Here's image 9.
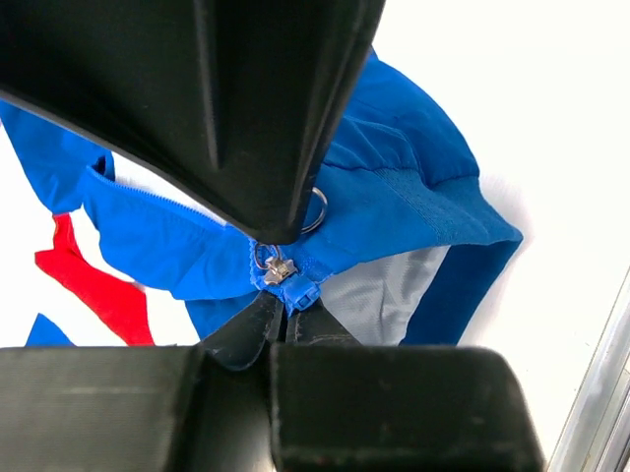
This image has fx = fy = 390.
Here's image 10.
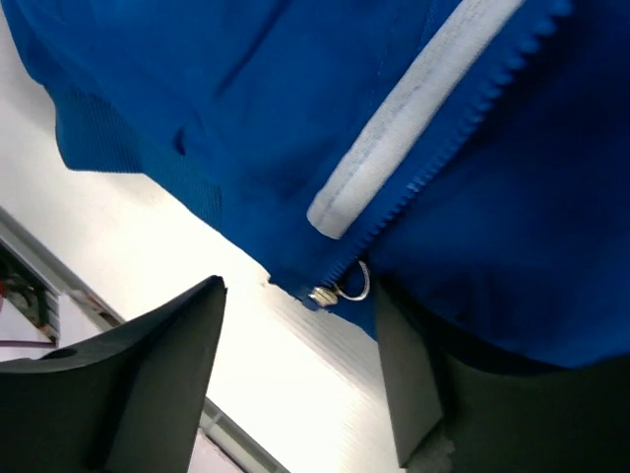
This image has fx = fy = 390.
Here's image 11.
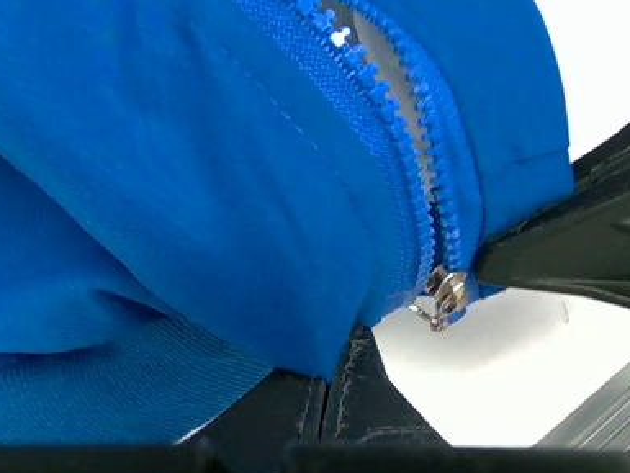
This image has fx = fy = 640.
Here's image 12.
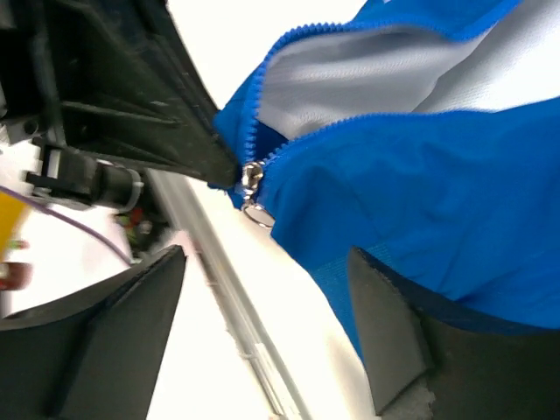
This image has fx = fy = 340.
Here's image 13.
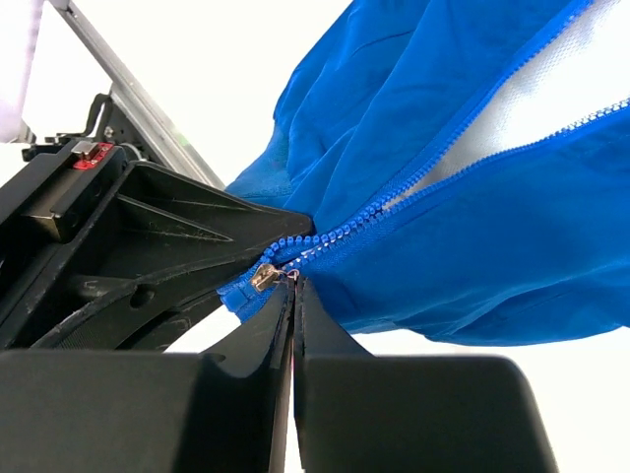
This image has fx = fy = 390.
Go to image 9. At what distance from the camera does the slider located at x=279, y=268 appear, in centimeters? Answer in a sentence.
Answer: Seen from the camera, the slider located at x=279, y=268 lies at a depth of 12.3cm.
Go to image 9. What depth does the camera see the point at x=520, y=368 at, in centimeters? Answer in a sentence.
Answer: The distance from the camera to the point at x=520, y=368 comes out to 29.9cm.
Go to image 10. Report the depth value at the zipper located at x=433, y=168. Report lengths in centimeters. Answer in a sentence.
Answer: The photo places the zipper located at x=433, y=168 at a depth of 10.6cm.
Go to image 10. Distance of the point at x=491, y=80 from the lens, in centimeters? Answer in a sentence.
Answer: Relative to the camera, the point at x=491, y=80 sits at a depth of 9.1cm.
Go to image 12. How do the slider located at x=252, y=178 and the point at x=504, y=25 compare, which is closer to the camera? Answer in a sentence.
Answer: Between the slider located at x=252, y=178 and the point at x=504, y=25, the one closer to the camera is the slider located at x=252, y=178.
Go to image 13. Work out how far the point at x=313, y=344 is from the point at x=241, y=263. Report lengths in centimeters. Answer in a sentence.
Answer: A string stretched from the point at x=313, y=344 to the point at x=241, y=263 would measure 7.4cm.
